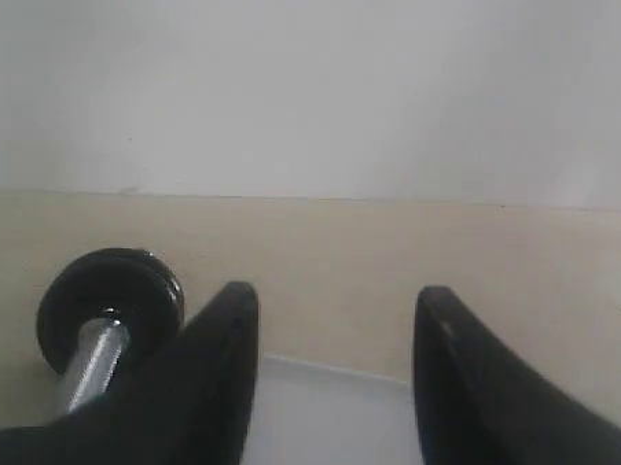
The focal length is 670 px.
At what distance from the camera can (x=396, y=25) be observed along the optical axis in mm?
808

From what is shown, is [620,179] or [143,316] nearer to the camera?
[143,316]

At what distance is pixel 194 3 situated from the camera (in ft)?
2.213

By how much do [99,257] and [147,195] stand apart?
325mm

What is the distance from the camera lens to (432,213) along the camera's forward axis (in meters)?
1.000

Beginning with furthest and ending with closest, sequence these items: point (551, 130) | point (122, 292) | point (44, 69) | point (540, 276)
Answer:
point (551, 130) → point (540, 276) → point (44, 69) → point (122, 292)

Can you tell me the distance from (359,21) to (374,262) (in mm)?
285

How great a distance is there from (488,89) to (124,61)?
52.1 centimetres

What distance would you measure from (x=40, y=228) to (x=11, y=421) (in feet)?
0.826

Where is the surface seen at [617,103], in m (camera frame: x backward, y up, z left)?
(-1.120, 0.220, -0.524)

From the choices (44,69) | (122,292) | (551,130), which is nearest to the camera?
(122,292)

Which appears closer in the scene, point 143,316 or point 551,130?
point 143,316

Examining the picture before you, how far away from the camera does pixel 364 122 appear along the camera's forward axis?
2.853ft

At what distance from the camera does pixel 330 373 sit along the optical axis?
570 millimetres

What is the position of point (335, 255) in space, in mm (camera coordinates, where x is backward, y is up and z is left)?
(-776, -27, -29)

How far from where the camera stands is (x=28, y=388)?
18.35 inches

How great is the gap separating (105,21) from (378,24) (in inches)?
12.52

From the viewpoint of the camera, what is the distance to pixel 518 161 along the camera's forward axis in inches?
42.29

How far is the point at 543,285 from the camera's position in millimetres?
878

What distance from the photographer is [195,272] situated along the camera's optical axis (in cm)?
65.4

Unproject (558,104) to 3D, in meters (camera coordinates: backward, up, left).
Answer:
(-1.045, 0.202, -0.394)

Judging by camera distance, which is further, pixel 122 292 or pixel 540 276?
pixel 540 276
